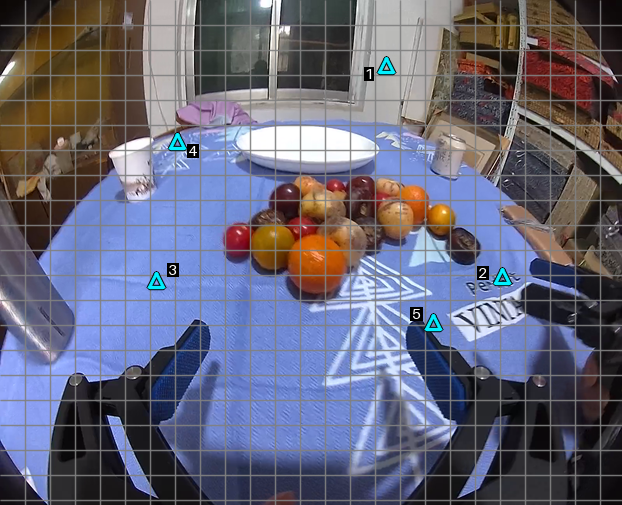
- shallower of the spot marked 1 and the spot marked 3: the spot marked 3
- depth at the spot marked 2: 21 cm
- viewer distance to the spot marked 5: 17 cm
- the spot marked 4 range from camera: 51 cm
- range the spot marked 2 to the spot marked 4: 72 cm
